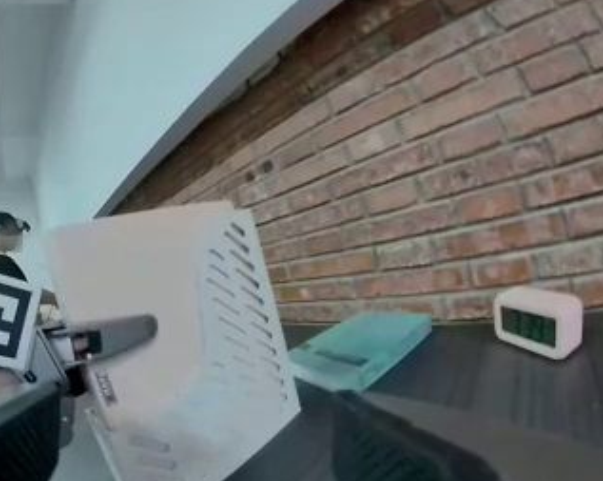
The straight-line distance between the point at (75, 442) and the folder at pixel (360, 346) is 53.4 cm.
Depth-wise, of the folder at pixel (360, 346) and the file holder at pixel (185, 343), the nearer is the file holder.
Comparing the point at (69, 234) with the point at (404, 56), the nearer to the camera is the point at (69, 234).
Of the point at (219, 8) and the point at (103, 206), the one farther from the camera is the point at (103, 206).
Comparing the point at (139, 56) and the point at (413, 166), the smaller distance from the camera belongs to the point at (413, 166).
The camera sees the point at (75, 442) at a depth of 32.4 cm.
